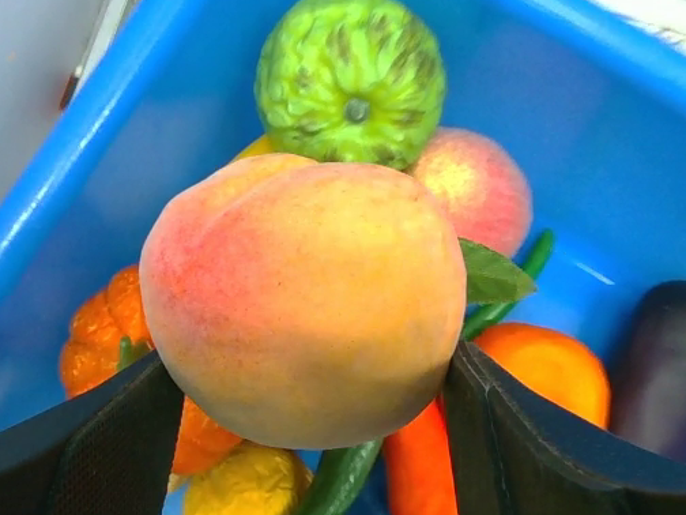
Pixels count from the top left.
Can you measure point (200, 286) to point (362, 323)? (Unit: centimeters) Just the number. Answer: 3.1
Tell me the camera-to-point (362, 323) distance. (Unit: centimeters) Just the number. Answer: 10.9
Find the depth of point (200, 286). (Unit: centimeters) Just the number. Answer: 11.0
